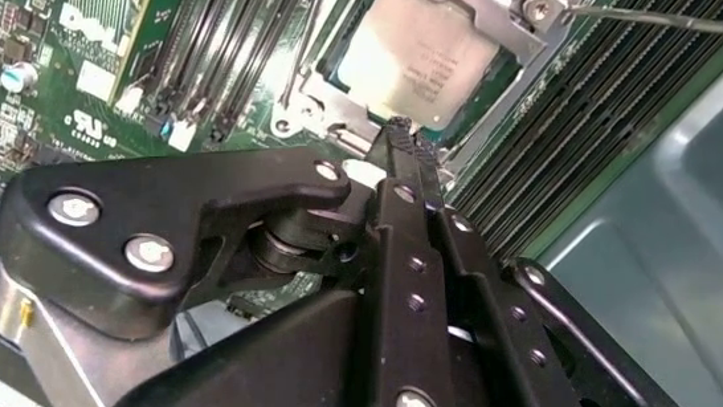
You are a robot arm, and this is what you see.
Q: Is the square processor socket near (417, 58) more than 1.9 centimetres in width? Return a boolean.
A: True
